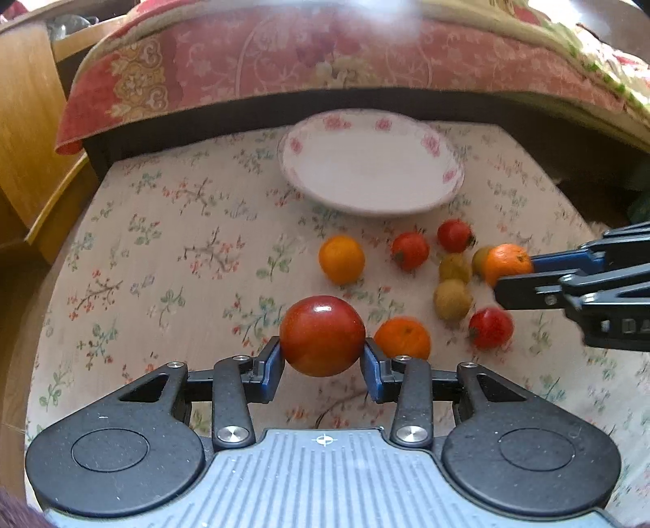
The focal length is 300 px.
A rangefinder aimed at the large red tomato located at (321,330) accidentally measured the orange fruit located at (341,259) instead. Is the resulting reading for the large red tomato located at (321,330) too low or too high? Answer: too high
Which way should a virtual pan shift the view, left or right, so that the floral table cloth located at (195,248) drifts toward the centre? Answer: left
If this photo were cut into a left photo and a right photo, which one, right or left, would the floral table cloth located at (195,248) mostly fit into? Answer: left
